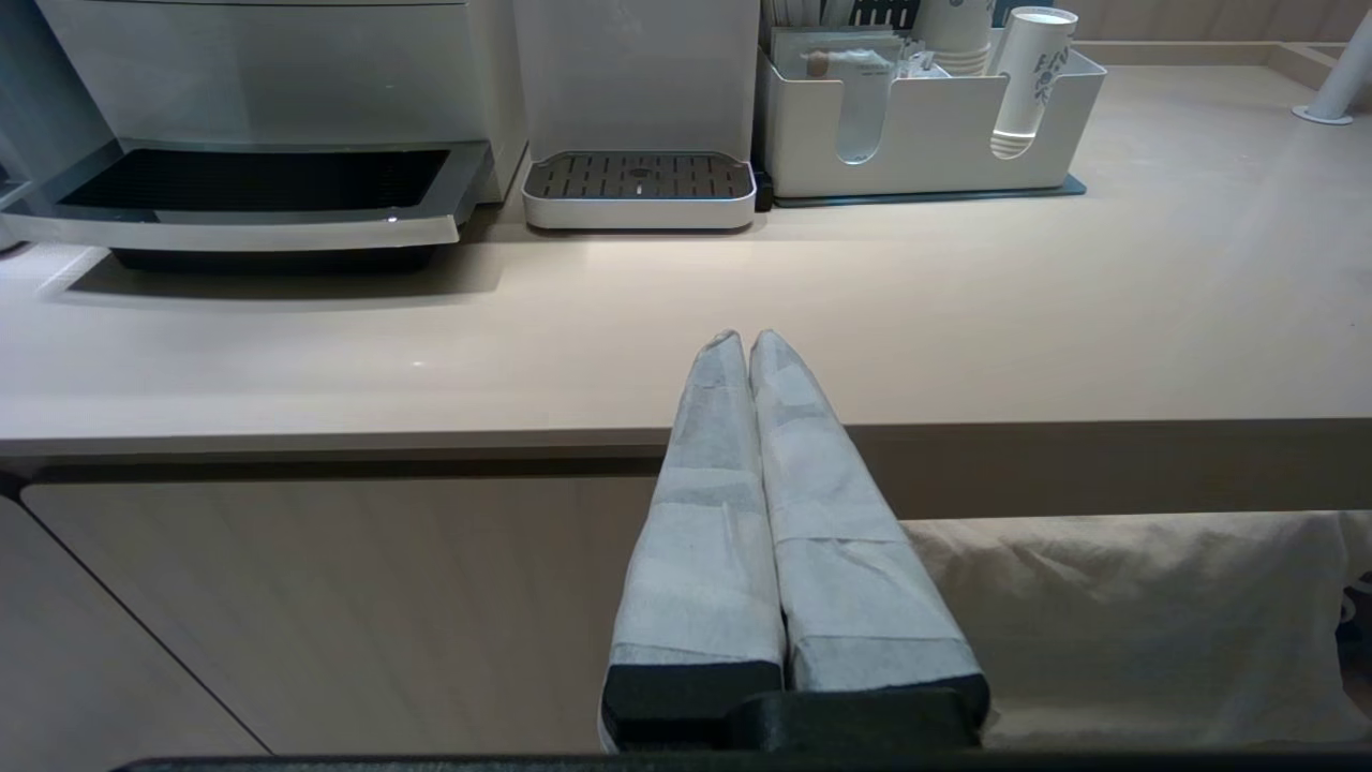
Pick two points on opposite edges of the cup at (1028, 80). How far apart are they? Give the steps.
Actual size ≈ 5.3 cm
Opposite edges: (990, 65), (1051, 90)
Size in pixels = √((1051 − 990)² + (90 − 65)²) = 66 px
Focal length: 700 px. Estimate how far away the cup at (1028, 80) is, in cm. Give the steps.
Distance from the camera = focal length × actual size / size in pixels = 700 × 5.3 / 66 = 56.2 cm
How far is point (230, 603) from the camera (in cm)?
50.1
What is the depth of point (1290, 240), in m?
0.574
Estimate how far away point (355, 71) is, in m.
0.507
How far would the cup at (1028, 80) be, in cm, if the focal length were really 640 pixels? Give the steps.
Distance from the camera = focal length × actual size / size in pixels = 640 × 5.3 / 66 = 51.4 cm
